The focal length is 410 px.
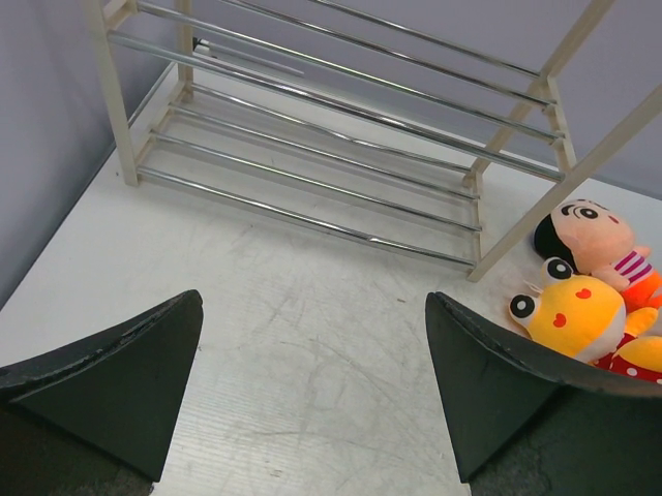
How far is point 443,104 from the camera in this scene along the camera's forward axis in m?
0.398

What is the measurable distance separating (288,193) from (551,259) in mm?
341

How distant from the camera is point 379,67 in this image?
0.660 meters

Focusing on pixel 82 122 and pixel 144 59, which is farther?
pixel 144 59

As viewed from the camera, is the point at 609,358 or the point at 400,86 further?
the point at 609,358

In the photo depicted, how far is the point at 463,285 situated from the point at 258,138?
1.137 ft

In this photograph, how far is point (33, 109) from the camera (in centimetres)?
38.3

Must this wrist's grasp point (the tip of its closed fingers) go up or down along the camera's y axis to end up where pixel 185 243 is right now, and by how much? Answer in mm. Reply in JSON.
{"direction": "up", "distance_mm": 28}

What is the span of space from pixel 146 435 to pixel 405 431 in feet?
1.154

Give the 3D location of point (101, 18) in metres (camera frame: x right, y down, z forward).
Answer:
(-0.184, -0.191, 0.326)

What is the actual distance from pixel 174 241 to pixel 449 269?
0.343 meters

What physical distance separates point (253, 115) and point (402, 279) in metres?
0.326

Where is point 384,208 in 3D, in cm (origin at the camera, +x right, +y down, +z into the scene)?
(7.6, -6.1, 56.3)

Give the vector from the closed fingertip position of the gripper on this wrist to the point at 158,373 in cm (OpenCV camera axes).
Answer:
(-4.2, 1.6, -3.8)

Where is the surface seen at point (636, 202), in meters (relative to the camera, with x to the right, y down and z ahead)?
(0.549, -0.090, 0.717)

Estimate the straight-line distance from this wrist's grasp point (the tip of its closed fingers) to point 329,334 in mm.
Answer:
303

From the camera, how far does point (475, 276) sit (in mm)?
519

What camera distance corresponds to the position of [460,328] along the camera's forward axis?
0.110 m

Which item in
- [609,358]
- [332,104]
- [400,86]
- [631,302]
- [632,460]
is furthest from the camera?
[631,302]

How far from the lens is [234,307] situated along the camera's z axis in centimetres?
43.5

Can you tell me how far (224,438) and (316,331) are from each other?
0.454 feet

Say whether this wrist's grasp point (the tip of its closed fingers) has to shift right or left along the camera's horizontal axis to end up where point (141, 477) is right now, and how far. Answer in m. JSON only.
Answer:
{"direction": "left", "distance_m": 0.043}

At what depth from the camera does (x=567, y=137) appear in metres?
0.408

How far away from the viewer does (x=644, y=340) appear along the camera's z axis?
404 mm

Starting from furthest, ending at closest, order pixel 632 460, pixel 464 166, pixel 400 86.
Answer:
1. pixel 464 166
2. pixel 400 86
3. pixel 632 460

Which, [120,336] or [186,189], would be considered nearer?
[120,336]

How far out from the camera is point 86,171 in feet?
1.651
